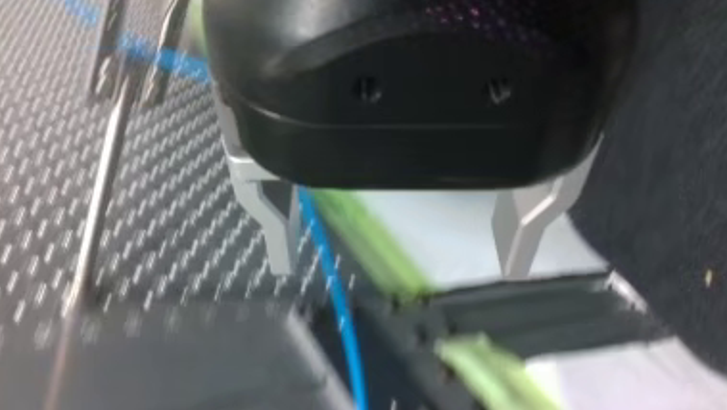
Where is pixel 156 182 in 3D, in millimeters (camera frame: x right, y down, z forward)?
(-141, -15, 398)

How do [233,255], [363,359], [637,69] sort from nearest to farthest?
1. [363,359]
2. [233,255]
3. [637,69]

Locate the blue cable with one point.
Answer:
(336, 301)

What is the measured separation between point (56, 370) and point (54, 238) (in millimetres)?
92

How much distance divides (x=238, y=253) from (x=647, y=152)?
1.549ft

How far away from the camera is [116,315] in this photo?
0.288 metres

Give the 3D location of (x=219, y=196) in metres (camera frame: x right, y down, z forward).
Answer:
(-0.103, -0.006, 0.417)

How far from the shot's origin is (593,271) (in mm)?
606

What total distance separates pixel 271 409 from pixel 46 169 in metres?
0.210

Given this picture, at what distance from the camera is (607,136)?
26.89 inches

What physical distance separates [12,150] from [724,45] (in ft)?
2.023

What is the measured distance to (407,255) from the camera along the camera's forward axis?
45.9cm

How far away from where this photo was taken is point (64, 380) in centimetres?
24.7

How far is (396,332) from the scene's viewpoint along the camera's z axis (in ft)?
1.209

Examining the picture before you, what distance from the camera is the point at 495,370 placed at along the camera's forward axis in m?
0.371

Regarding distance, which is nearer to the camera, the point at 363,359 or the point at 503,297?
the point at 363,359

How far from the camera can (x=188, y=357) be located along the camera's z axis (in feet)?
0.933

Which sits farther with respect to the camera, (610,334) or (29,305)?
(610,334)
